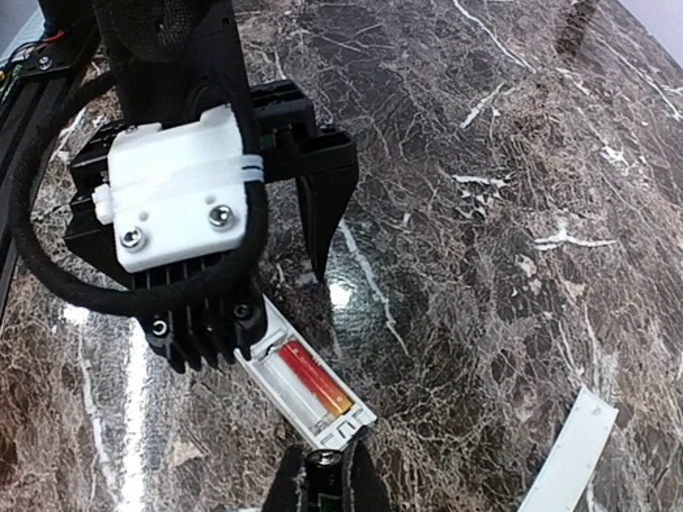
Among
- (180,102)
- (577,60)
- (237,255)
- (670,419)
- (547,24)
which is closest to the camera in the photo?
(237,255)

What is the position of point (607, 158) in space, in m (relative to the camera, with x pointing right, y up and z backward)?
(0.225, 0.079, -0.326)

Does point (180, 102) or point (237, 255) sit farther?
point (180, 102)

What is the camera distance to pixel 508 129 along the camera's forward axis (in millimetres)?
330

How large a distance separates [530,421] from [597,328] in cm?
7.7

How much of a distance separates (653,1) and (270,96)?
666mm

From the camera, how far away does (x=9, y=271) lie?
0.237 metres

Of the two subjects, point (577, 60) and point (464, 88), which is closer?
point (464, 88)

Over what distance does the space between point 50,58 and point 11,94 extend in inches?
2.08

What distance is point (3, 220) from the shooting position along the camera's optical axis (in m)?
0.256

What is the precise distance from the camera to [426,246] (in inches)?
10.58

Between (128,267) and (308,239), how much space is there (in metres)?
0.114

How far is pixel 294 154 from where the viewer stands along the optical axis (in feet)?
0.544

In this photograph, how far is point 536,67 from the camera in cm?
38.5

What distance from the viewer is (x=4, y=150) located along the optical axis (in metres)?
0.289

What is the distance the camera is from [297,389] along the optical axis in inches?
7.91

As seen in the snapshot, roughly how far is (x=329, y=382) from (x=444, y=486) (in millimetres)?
79

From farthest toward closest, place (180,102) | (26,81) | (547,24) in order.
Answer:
1. (547,24)
2. (26,81)
3. (180,102)

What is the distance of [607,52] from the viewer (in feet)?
1.391

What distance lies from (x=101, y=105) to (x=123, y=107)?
0.216 metres

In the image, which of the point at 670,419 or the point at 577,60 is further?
the point at 577,60

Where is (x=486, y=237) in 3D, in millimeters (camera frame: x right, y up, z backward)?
(92, 11, -275)

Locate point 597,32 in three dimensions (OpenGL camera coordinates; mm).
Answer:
(327, 277, -452)
